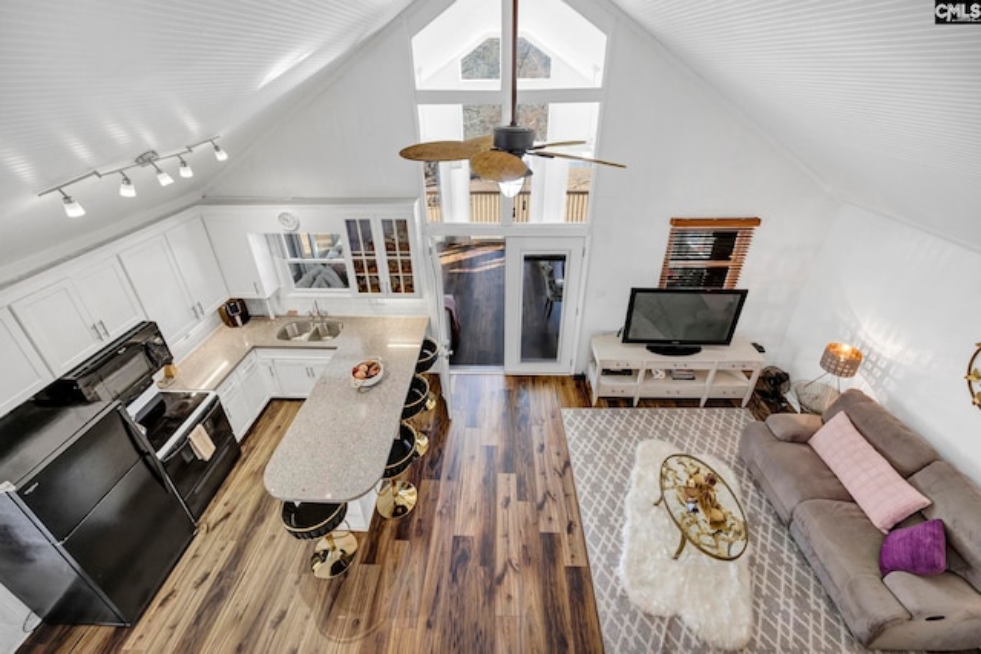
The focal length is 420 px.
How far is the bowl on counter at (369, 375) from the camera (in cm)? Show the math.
Opposite edges: (350, 373), (383, 373)
Physical span: about 27.8 cm
Span in the image = 383 - 350 = 33 px
Distance = focal length * physical span / span in the image = 420 * 27.8 / 33 = 353.8 cm
